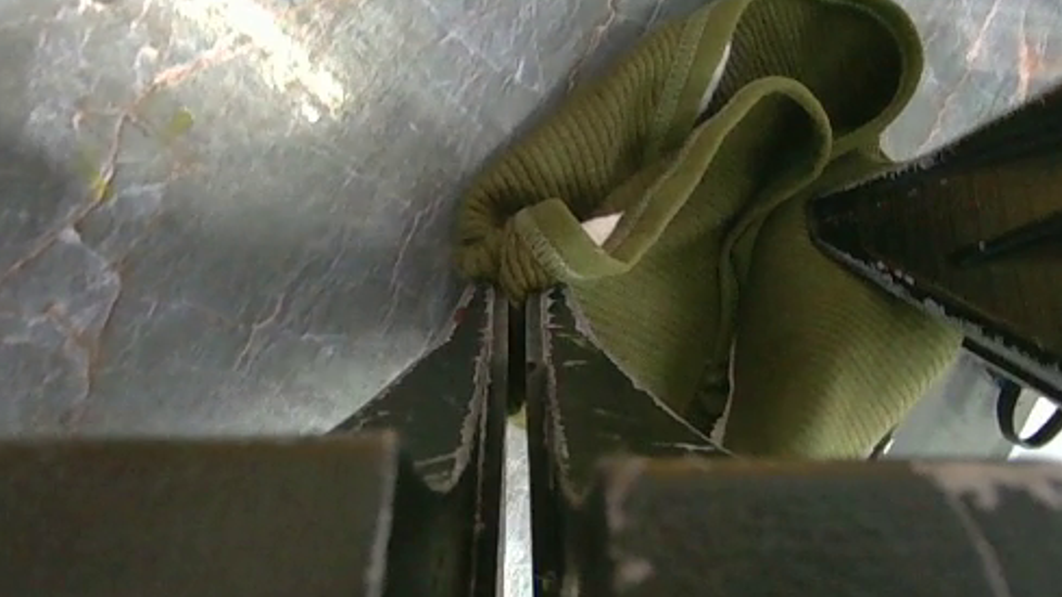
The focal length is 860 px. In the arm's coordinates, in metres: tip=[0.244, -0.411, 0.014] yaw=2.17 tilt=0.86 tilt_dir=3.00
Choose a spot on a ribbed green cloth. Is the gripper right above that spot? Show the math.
Ribbed green cloth: pixel (756, 103)
Spot straight below the gripper: (499, 280)
Error right in the image ≈ 0.053 m
Error up in the image ≈ 0.028 m
Image right, in the arm's axes = (cos(yaw), sin(yaw)) = (cos(2.17), sin(2.17)) = (-0.564, 0.826)
Image up, in the arm's axes = (-sin(yaw), cos(yaw)) = (-0.826, -0.564)
Move = error right × image right + error up × image up = 0.053 × (-0.564, 0.826) + 0.028 × (-0.826, -0.564) = (-0.053, 0.028) m
New position = tip + move = (0.244, -0.411) + (-0.053, 0.028) = (0.191, -0.383) m
Distance to move = √((-0.053)² + 0.028²) = 0.060 m
Lined up (within 0.02 m)? 0.060 ≥ 0.02, so no
